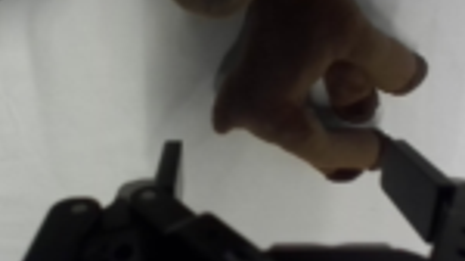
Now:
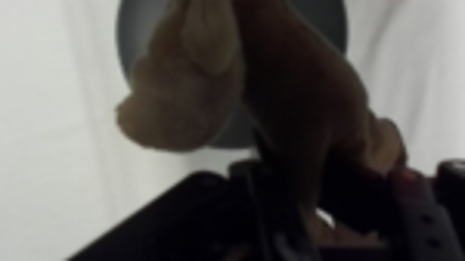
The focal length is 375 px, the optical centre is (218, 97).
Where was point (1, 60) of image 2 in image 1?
out of view
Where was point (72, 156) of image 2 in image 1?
out of view
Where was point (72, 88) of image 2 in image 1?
out of view
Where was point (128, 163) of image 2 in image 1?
out of view
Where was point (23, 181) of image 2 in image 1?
out of view
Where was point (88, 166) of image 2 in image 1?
out of view
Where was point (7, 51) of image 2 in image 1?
out of view
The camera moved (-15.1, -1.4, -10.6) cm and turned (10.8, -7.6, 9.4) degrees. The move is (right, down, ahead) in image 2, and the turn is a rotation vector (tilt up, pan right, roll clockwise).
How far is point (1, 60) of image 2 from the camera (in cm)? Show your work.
In image 1: out of view, so can't triangulate
Depth by eye ≈ 35.7 cm
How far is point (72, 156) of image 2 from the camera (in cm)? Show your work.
In image 1: out of view, so can't triangulate
Depth by eye ≈ 37.8 cm
